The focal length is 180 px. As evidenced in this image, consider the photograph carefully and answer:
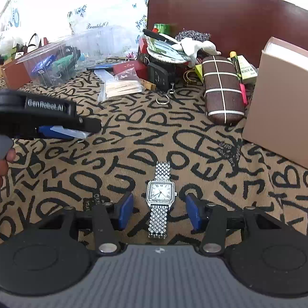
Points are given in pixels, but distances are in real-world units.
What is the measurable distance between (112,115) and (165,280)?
0.266 metres

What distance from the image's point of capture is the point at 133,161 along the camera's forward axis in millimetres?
203

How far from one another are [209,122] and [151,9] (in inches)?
16.43

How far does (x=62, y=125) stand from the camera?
6.04 inches

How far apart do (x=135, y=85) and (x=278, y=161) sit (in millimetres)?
284

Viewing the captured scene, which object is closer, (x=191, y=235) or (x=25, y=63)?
(x=191, y=235)

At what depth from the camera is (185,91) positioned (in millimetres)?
312

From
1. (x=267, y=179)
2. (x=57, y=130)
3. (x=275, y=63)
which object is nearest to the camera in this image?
(x=275, y=63)

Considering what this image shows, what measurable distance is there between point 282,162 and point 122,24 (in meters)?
0.597

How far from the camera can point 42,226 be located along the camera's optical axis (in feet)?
0.221

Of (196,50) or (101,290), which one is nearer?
(101,290)

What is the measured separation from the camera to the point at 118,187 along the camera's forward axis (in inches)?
7.01

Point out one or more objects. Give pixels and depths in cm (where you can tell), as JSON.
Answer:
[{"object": "letter-print cloth", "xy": [112, 166], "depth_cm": 19.9}, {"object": "silver square-faced watch", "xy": [160, 196], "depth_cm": 13.6}, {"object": "pink box", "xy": [300, 104], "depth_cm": 13.2}, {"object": "black key fob", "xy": [160, 76], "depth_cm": 31.5}, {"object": "clear plastic bin", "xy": [65, 59]}, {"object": "brown striped glasses case", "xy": [223, 89]}]

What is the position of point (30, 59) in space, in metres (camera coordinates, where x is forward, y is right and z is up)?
(0.352, -0.347, 0.263)

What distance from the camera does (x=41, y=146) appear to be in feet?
0.764

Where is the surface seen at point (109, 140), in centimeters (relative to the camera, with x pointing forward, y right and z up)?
(23.3, -6.0, 1.8)

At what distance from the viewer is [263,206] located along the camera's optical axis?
142 mm

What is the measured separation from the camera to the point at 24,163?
0.207 meters
